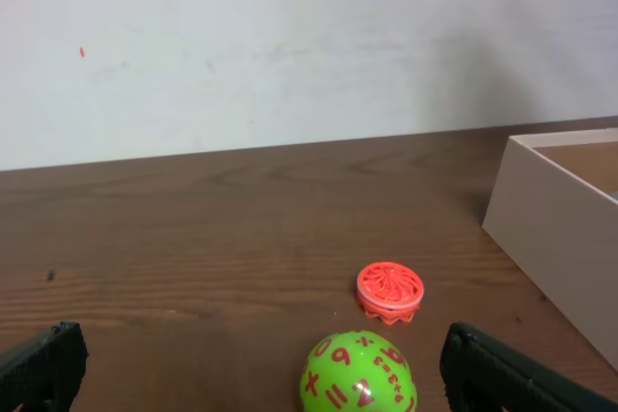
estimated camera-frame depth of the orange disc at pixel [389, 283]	30 cm
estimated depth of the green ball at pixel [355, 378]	20 cm
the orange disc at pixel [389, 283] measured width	5 cm
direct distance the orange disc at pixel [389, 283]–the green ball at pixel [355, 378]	12 cm
